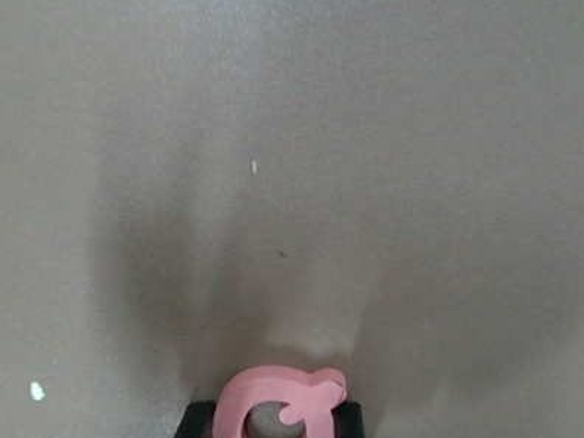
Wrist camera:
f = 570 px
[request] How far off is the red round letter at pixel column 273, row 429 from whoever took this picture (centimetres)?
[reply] 15.6
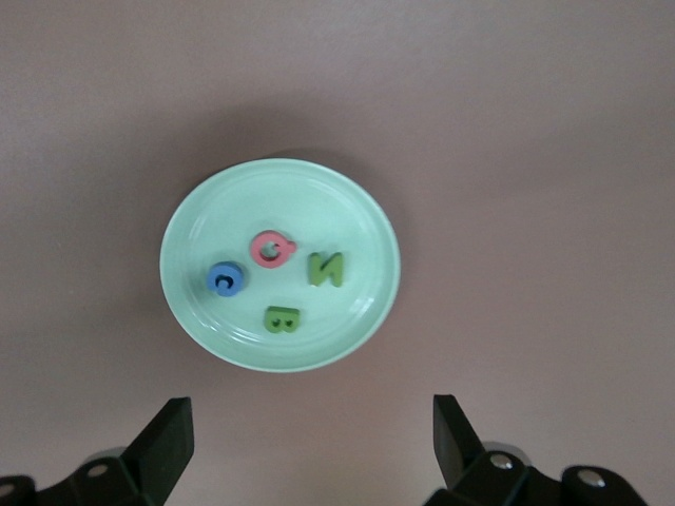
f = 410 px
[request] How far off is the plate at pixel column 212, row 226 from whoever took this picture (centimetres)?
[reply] 34.1
